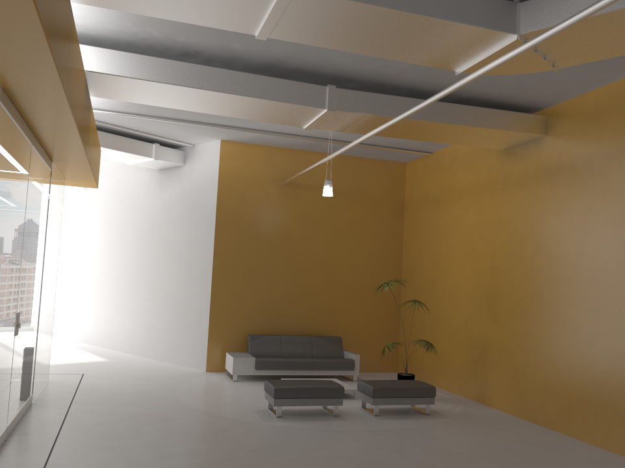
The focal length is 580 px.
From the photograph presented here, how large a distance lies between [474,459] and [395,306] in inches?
239

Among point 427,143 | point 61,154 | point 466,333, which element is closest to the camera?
point 61,154

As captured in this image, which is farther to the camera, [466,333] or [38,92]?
[466,333]

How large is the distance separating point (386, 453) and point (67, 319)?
11.3 metres

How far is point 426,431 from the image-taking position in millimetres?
7332

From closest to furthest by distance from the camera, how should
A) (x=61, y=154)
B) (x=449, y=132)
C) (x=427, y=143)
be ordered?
(x=61, y=154), (x=449, y=132), (x=427, y=143)

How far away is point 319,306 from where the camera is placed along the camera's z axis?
11711 mm

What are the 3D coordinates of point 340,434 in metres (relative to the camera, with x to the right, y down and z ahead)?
(0.33, 2.43, 6.94)

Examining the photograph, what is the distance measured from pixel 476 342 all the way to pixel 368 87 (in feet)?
15.1

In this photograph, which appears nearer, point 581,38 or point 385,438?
point 581,38

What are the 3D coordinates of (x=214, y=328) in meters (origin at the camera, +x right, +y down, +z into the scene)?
(-1.89, 1.82, 11.03)

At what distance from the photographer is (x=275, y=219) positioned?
37.9 feet

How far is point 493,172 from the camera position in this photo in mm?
9482

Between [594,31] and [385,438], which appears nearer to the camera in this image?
[594,31]

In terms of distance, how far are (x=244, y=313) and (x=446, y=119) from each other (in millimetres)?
5565

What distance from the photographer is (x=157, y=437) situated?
6.41 meters

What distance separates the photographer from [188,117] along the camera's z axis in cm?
979

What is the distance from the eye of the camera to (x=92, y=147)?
8222 mm

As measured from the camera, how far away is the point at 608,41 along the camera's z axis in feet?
17.0

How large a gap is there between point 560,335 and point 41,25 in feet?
23.2

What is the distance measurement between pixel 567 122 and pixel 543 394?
3.77m

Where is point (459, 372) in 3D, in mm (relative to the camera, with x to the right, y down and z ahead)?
(2537, 2409, 9983)

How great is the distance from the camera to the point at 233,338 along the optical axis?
11.1 meters
